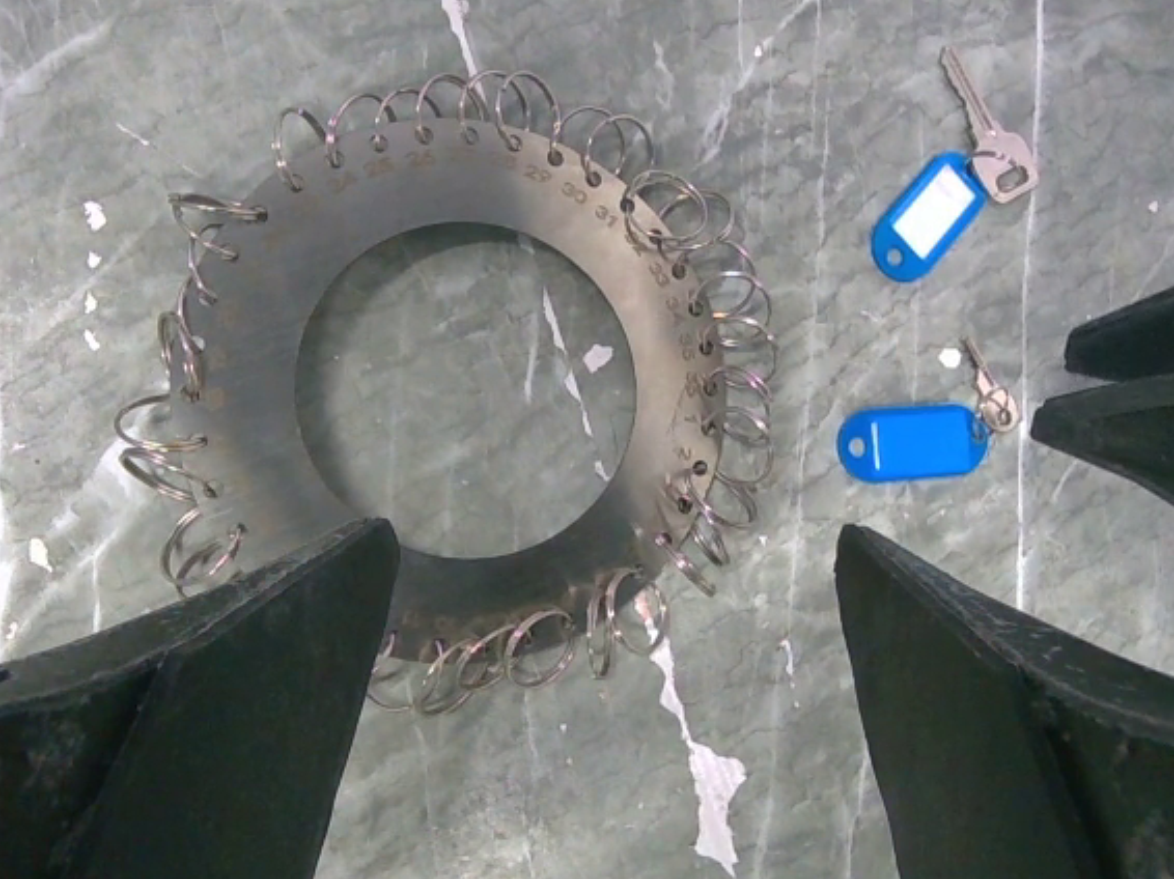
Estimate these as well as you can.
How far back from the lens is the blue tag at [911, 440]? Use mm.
Roughly 245 mm.

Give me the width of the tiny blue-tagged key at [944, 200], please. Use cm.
Roughly 2 cm.

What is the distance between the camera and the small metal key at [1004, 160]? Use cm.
Roughly 26 cm.

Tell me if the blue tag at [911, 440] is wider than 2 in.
No.

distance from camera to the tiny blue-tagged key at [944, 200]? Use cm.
Roughly 25 cm.

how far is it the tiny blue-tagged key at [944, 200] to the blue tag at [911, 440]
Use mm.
Roughly 77 mm.

